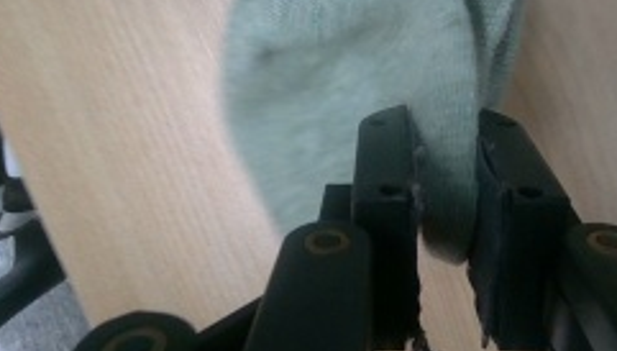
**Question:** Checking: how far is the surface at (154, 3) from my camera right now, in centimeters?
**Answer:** 14.7

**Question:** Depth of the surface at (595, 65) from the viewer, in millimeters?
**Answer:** 126

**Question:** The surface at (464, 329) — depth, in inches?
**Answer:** 5.9

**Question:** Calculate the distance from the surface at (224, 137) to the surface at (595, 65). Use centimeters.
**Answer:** 9.6

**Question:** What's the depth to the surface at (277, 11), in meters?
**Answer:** 0.110

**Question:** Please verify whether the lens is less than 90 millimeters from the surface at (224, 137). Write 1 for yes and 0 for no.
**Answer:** 0

